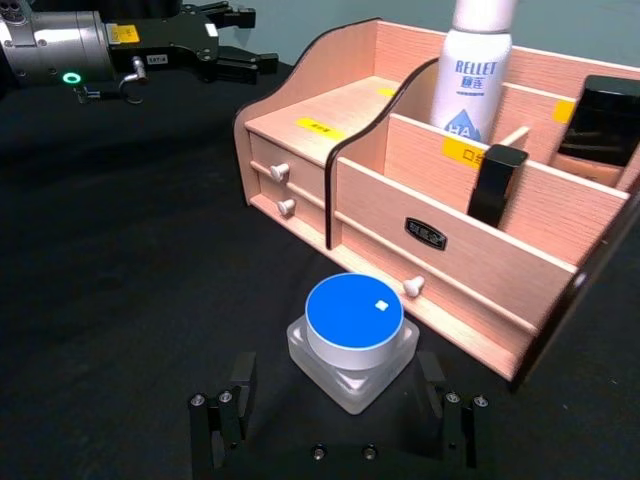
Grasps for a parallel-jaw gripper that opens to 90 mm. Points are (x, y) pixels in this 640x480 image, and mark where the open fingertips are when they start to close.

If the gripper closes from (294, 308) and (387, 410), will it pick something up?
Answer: Yes

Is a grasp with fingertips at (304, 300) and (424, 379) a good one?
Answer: Yes

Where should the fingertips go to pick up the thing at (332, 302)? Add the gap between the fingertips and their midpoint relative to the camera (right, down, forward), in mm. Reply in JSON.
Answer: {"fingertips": [[301, 302], [421, 384]], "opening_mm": 89, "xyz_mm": [23, 59, 235]}

